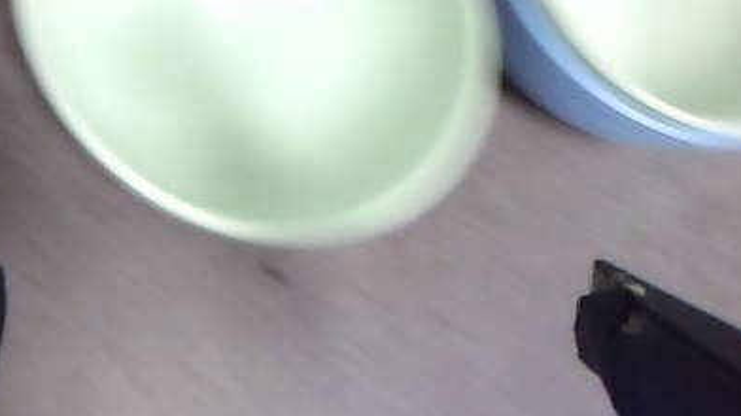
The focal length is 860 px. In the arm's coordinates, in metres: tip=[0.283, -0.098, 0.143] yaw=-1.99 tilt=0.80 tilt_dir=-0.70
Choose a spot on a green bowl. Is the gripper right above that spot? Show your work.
Green bowl: pixel (252, 4)
Going straight down, the gripper lands at: (170, 386)
Offset right in the image ≈ 0.021 m
Offset up in the image ≈ 0.130 m
Image right, in the arm's axes = (cos(yaw), sin(yaw)) = (cos(-1.99), sin(-1.99)) = (-0.407, -0.913)
Image up, in the arm's axes = (-sin(yaw), cos(yaw)) = (0.913, -0.407)
Move = offset right × image right + offset up × image up = 0.021 × (-0.407, -0.913) + 0.130 × (0.913, -0.407) = (0.110, -0.072) m
New position = tip + move = (0.283, -0.098) + (0.110, -0.072) = (0.393, -0.170) m
Distance to move = √(0.110² + (-0.072)²) = 0.131 m
Lined up (within 0.02 m)? 0.131 ≥ 0.02, so no
